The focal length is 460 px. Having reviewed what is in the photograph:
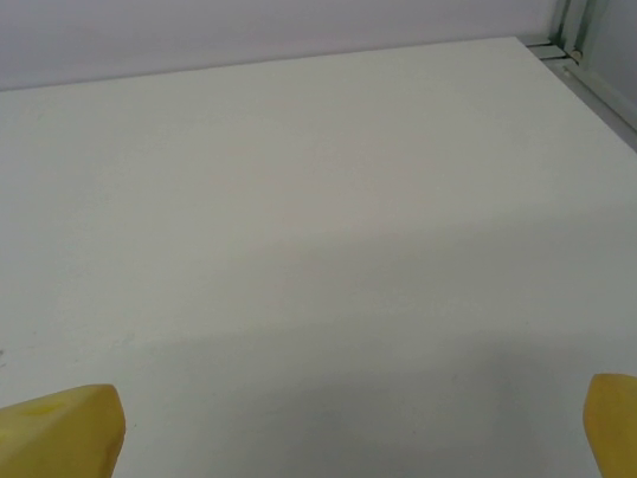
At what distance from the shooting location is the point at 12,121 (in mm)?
340

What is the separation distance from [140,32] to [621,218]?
36.8cm

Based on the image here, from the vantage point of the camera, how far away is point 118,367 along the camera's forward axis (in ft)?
0.64

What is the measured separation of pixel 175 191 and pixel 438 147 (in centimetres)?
15.8

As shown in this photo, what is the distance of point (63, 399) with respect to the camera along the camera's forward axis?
8.7cm

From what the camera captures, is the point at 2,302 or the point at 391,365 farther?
the point at 2,302

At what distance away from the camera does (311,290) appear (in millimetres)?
212

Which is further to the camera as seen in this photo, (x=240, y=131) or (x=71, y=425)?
(x=240, y=131)

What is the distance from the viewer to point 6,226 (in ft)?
0.85

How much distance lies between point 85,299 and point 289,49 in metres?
0.26

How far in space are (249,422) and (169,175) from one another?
0.16 m

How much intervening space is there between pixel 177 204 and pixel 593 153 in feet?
0.80

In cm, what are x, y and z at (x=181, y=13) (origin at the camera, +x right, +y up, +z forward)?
(-10.8, 17.8, 36.3)

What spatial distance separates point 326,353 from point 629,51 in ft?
1.14

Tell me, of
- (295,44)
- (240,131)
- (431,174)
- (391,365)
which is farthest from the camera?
(295,44)

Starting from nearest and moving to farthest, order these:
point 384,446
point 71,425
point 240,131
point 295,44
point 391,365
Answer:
point 71,425
point 384,446
point 391,365
point 240,131
point 295,44

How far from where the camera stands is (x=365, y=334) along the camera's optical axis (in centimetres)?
19.4

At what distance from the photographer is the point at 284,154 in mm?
286

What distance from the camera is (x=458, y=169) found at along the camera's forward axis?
0.26m

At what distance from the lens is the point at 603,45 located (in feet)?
1.19

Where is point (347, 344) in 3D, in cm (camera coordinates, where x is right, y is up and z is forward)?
(1.2, -4.3, 19.2)

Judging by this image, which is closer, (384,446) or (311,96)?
(384,446)

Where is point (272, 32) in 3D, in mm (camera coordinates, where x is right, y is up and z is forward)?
(-37, 168, 372)
